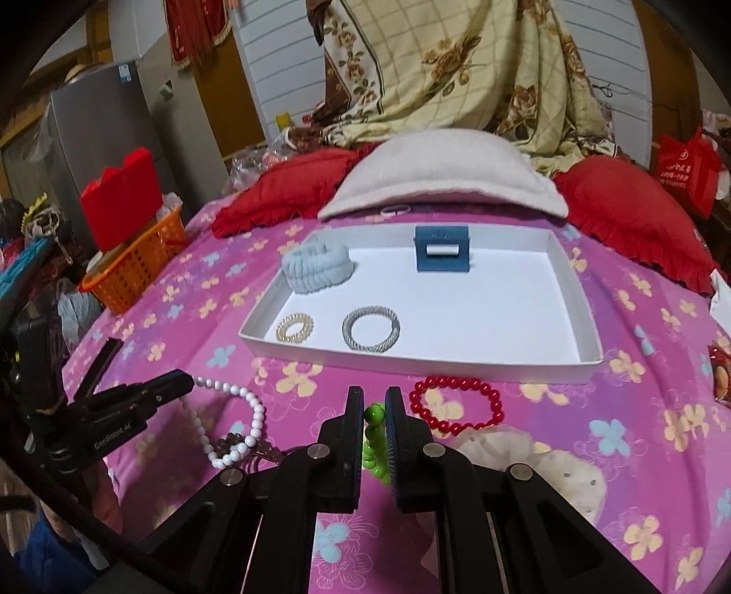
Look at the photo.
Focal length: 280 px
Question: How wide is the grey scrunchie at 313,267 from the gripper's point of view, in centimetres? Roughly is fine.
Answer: Approx. 8 cm.

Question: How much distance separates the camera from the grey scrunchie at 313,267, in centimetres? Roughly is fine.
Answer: Approx. 33 cm.

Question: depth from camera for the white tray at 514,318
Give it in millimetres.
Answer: Approx. 254 mm.

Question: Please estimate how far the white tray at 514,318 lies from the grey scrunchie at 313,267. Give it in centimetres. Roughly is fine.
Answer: Approx. 23 cm.

